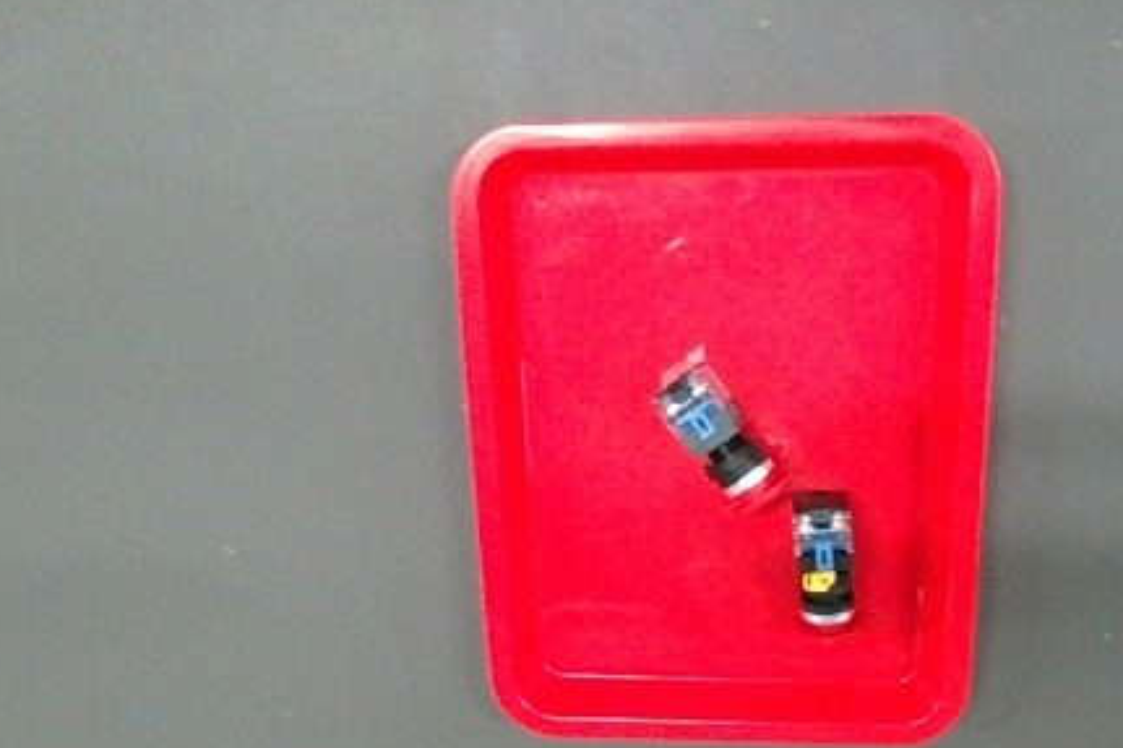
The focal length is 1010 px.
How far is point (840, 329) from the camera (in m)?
0.525
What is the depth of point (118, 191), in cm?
53.8
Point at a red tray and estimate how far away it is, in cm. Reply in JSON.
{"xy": [809, 248], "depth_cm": 51.6}
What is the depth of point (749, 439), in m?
0.525
